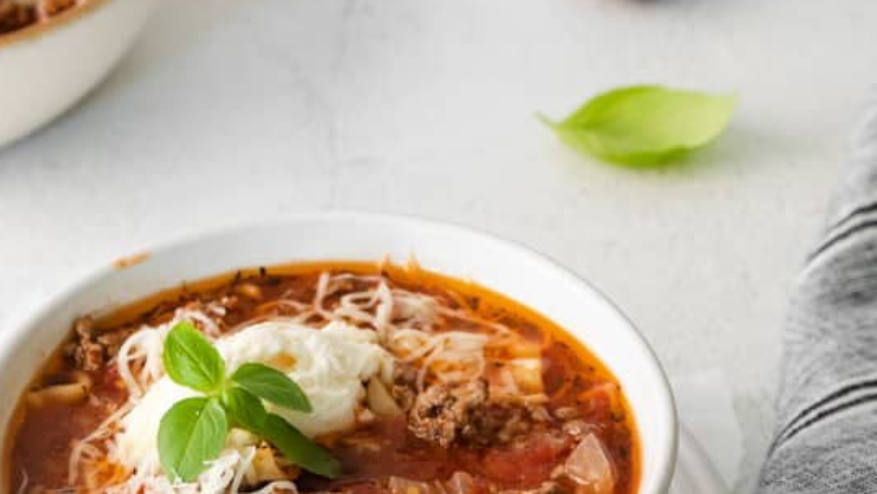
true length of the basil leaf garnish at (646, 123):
52 millimeters.
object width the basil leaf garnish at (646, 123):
23 millimeters.
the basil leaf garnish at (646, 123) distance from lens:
977 millimeters.
